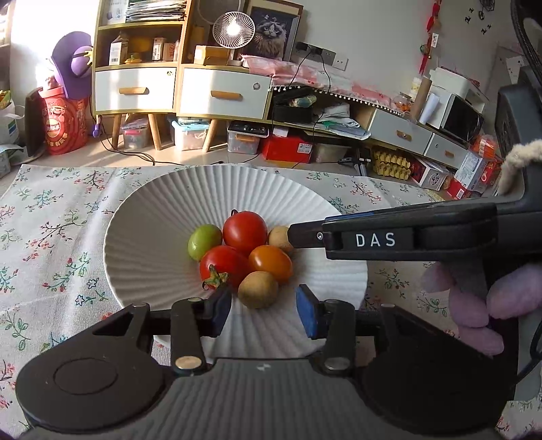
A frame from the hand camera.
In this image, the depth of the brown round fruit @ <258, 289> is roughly 7 in.
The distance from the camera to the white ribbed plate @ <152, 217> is 8 in.
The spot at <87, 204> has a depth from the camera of 9 in.
